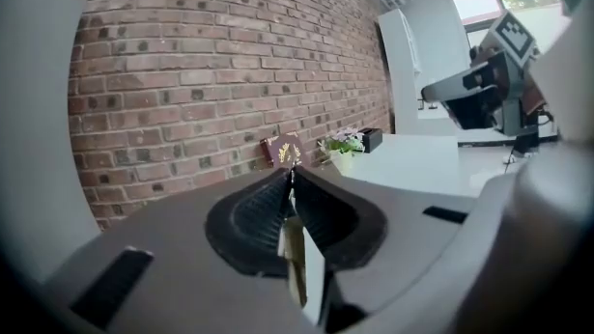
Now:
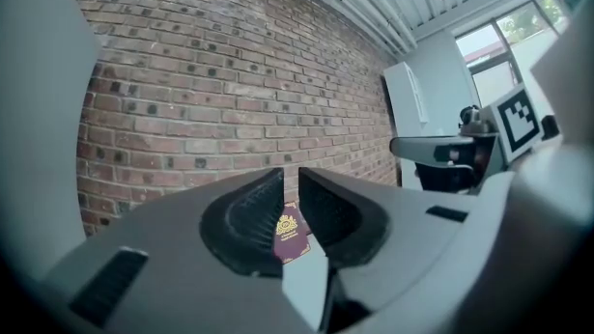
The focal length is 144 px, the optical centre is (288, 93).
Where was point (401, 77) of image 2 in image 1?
[395, 24]
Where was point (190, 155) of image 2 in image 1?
[186, 87]
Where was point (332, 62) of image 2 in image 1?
[326, 1]
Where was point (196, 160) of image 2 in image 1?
[193, 92]
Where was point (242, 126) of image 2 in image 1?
[238, 56]
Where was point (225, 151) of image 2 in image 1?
[222, 80]
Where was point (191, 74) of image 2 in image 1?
[181, 8]
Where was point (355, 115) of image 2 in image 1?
[350, 55]
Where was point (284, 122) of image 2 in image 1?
[280, 53]
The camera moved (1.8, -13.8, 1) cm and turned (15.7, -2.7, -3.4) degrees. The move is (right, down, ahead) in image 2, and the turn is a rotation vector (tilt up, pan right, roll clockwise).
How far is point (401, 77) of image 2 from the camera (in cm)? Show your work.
Match in image 1: (395, 24)
Lens distortion: too large to triangulate
Estimated depth: about 130.6 cm
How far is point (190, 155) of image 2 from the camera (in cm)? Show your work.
Match in image 1: (186, 87)
Lens distortion: too large to triangulate
Estimated depth: about 42.6 cm
